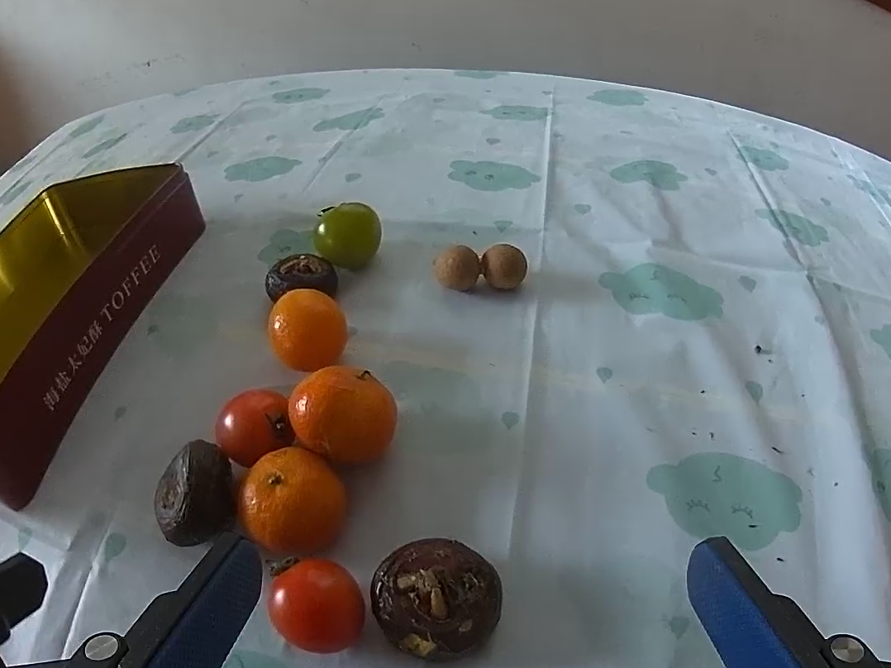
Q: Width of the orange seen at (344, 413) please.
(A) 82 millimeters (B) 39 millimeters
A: B
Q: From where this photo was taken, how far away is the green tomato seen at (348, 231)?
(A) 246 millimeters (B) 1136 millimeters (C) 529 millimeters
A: A
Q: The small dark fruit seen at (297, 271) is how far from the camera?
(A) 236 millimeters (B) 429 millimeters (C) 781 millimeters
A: A
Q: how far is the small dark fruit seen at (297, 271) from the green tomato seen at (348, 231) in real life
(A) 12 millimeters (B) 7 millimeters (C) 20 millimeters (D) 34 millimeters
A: D
